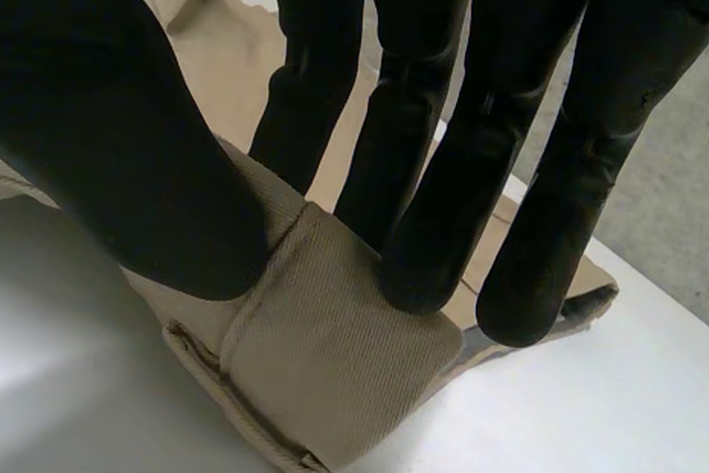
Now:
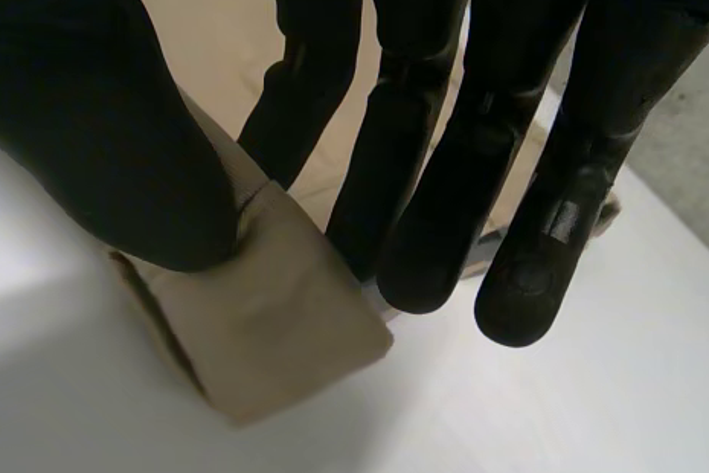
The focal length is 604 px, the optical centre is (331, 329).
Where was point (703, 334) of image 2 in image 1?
[657, 362]
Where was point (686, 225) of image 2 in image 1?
[619, 255]
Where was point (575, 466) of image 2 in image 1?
out of view
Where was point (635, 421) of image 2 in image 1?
[607, 467]
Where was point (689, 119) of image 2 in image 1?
hidden
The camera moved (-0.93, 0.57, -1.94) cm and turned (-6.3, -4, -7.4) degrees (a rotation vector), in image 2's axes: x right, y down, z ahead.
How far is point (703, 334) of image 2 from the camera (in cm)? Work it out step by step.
Match in image 1: (657, 362)
Lens distortion: small
Without the rotation = (657, 362) rotated by (6.3, 4, 7.4) degrees = (709, 342)
Shift in y = 342 − 334 = 8 px, too small to triangulate
Estimated depth ≈ 43.1 cm
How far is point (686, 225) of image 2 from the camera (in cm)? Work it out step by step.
Match in image 1: (619, 255)
Lens distortion: small
Without the rotation = (619, 255) rotated by (6.3, 4, 7.4) degrees = (690, 225)
Shift in x = 690 − 686 = 4 px, too small to triangulate
Estimated depth ≈ 62.5 cm
